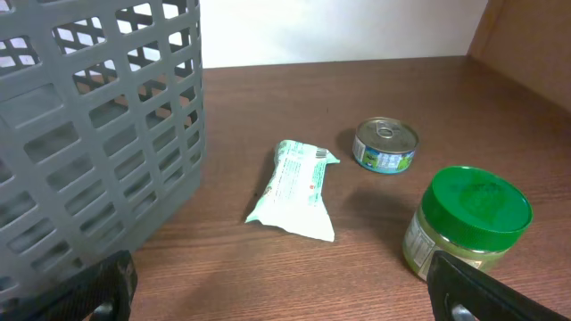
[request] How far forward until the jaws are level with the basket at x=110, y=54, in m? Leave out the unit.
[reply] 0.096
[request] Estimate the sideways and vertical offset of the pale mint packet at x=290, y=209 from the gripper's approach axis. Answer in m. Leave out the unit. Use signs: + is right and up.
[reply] 0.006, -0.084
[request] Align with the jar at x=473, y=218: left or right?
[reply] right
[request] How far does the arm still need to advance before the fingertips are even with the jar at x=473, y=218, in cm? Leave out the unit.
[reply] 9.1
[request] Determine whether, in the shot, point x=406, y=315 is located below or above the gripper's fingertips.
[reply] below
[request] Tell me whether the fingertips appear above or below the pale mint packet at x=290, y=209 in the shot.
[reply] below
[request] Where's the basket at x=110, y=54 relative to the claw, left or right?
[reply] left
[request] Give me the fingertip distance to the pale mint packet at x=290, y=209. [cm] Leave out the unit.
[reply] 17.6
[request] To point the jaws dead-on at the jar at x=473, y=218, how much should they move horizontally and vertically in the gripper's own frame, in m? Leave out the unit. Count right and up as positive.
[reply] 0.129, -0.046
